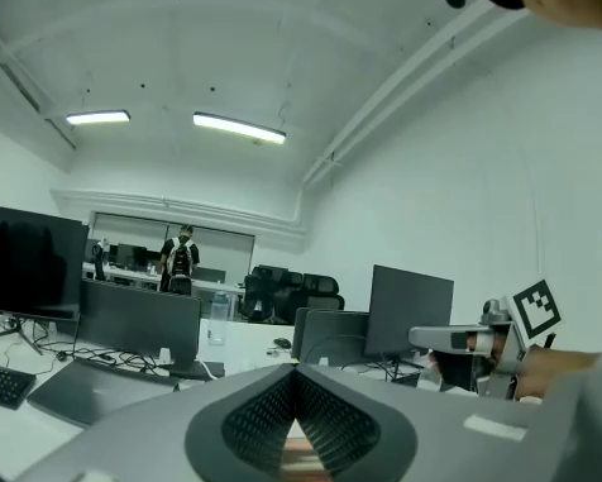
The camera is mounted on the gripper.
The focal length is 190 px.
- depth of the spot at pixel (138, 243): 3.2 m
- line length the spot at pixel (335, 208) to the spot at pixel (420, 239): 1.7 m
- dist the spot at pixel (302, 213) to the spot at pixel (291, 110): 1.9 m
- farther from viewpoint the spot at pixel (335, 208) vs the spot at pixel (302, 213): the spot at pixel (302, 213)
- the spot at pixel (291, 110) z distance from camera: 2.6 m
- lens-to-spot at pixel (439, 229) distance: 1.3 m
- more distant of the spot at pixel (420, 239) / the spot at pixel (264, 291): the spot at pixel (264, 291)
